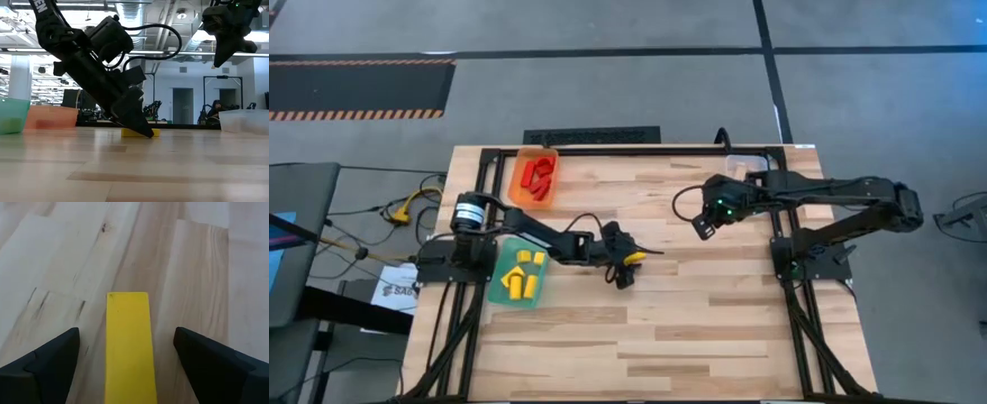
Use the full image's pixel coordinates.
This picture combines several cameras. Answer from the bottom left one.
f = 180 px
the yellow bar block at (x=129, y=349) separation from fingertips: 2.2 cm
